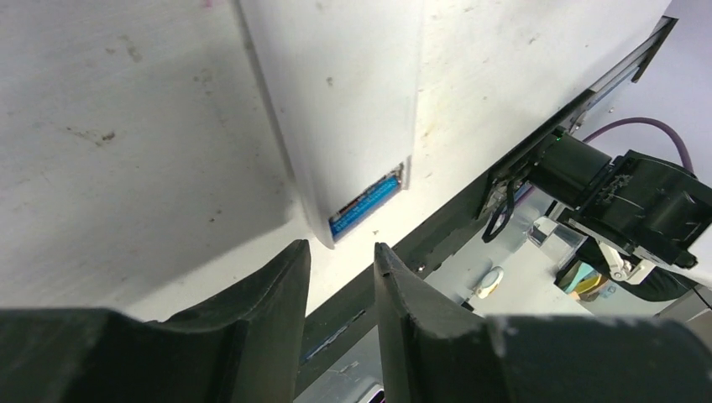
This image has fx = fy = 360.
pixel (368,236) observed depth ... 227 mm
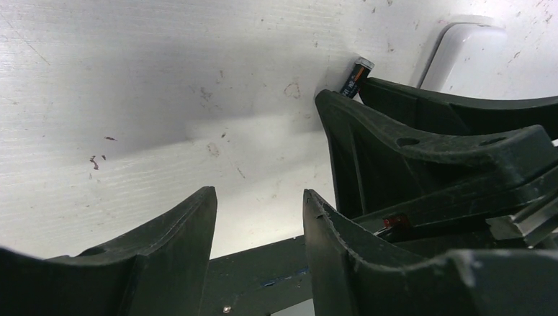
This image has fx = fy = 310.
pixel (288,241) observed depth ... 286 mm
